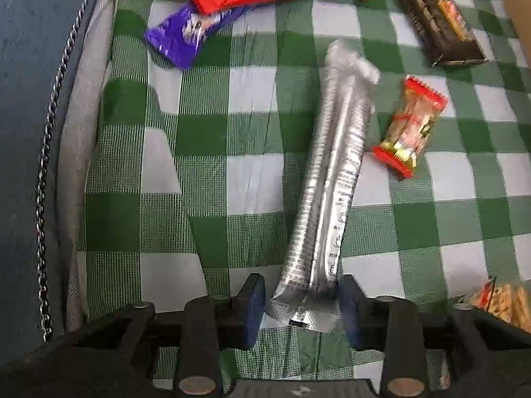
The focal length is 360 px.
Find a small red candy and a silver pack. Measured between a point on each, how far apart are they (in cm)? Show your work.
Small red candy: pixel (411, 129), depth ≈ 20.1 cm
Silver pack: pixel (332, 184), depth ≈ 16.1 cm
Offset across the image ≈ 6.1 cm
Depth offset = 20.1 − 16.1 = 4.0 cm
Straight-line distance = √(offset across the image² + depth offset²) = √(6.1² + 4.0²) = 7.3 cm
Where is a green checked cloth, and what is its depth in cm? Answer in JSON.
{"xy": [456, 212], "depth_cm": 20.5}
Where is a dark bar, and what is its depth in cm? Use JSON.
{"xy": [432, 12], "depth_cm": 22.8}
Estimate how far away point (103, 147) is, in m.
0.149
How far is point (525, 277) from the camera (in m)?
0.204
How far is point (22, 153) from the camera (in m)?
0.119
